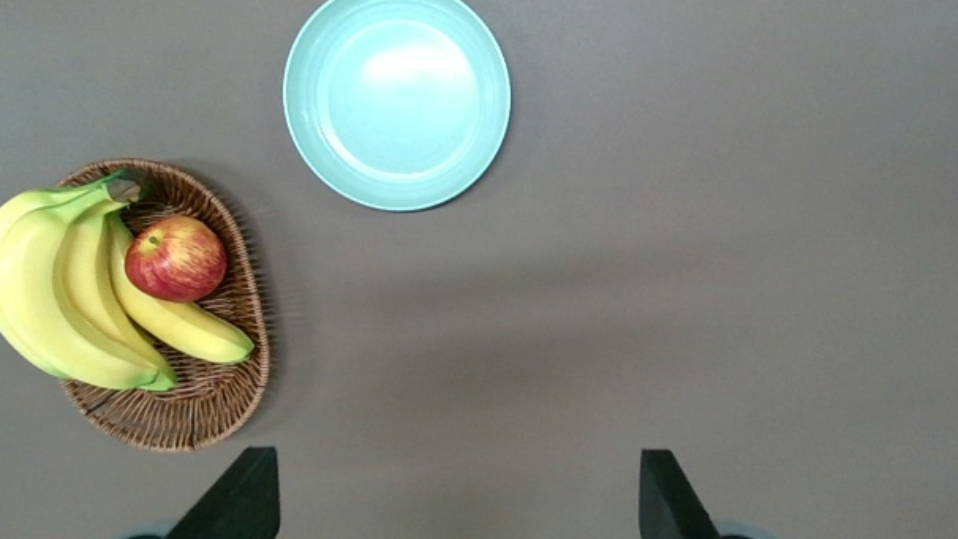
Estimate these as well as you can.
> Right or left: which direction should I push the apple to widen its gap from the photo's centre line? Return JSON.
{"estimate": "left"}
> Moving the apple away from the photo's centre by pushing: which side is the pusher on, right or left? Return JSON.
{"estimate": "right"}
